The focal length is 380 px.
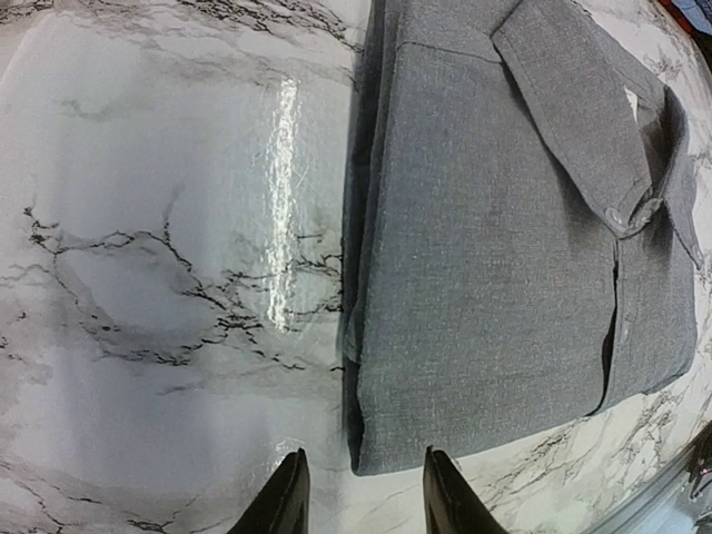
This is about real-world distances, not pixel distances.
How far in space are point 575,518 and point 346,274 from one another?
25.2cm

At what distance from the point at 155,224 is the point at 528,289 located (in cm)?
13.8

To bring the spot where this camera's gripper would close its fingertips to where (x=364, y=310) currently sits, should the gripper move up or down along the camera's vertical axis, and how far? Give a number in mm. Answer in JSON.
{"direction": "up", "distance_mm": 41}

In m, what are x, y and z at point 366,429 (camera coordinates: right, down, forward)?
(0.001, 0.053, 0.122)

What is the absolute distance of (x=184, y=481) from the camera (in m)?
0.112

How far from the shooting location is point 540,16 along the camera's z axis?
0.125 metres

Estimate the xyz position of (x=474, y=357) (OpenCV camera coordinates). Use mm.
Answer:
(42, 31, 135)

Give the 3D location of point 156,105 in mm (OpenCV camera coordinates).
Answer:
(-70, -57, 105)

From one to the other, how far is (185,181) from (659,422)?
384 millimetres

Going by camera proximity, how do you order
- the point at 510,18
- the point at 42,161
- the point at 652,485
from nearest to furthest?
the point at 42,161, the point at 510,18, the point at 652,485

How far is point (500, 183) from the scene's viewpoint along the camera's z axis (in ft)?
0.429

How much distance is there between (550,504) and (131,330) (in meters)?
0.247

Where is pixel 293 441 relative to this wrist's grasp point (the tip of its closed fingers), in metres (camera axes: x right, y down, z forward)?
(-0.027, 0.008, 0.034)

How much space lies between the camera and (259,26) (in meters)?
0.115

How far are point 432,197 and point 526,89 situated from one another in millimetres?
65

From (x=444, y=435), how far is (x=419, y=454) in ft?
0.039

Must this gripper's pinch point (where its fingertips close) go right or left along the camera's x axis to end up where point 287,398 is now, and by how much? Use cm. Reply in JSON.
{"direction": "left", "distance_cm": 2.8}

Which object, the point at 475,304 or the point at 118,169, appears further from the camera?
the point at 475,304

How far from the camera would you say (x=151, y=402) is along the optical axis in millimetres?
108

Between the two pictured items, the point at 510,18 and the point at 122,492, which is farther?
the point at 510,18

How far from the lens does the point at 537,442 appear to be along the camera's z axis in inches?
6.95

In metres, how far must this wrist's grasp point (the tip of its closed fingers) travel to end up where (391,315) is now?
0.049

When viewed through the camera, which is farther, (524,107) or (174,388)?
(524,107)

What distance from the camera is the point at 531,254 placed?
0.138 metres

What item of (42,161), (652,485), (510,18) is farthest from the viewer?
(652,485)

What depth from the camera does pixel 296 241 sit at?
125 mm

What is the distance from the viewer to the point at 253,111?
0.385 feet
